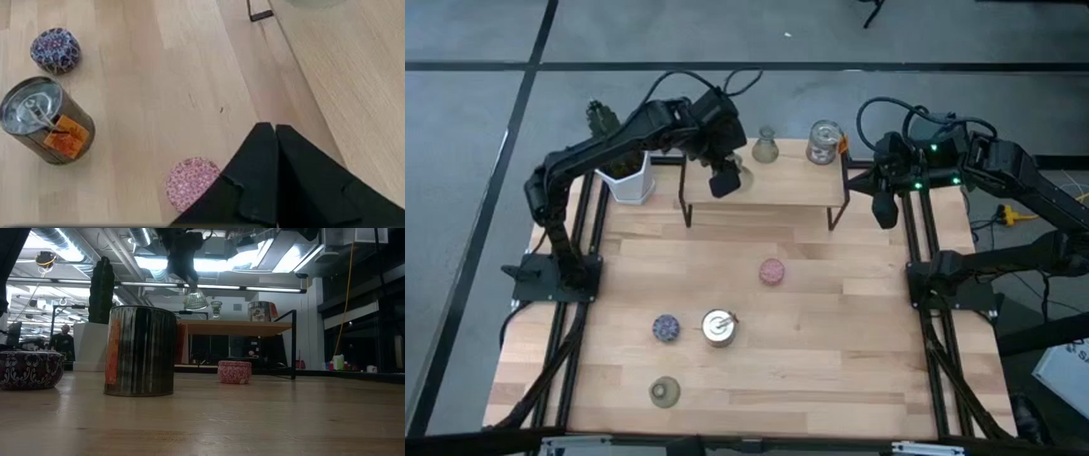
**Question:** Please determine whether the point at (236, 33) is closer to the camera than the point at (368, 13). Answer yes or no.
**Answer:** no

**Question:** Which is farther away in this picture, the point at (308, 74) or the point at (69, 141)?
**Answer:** the point at (69, 141)

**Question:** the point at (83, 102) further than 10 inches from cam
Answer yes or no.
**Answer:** yes

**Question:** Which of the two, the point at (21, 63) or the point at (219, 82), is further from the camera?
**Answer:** the point at (21, 63)

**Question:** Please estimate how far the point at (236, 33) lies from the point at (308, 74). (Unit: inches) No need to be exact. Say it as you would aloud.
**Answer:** nine inches

